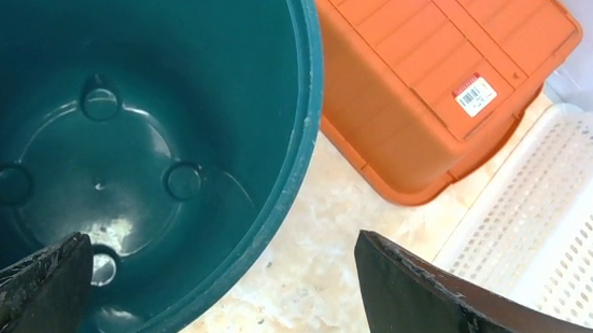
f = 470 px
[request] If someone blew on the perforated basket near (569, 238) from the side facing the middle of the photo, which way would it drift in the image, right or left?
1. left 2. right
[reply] 2. right
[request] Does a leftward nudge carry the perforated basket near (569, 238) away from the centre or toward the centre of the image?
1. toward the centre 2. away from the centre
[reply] 1. toward the centre
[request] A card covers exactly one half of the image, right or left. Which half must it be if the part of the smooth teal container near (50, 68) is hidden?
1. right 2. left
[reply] 2. left
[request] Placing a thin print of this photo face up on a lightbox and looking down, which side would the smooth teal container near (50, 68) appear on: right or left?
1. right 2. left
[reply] 2. left
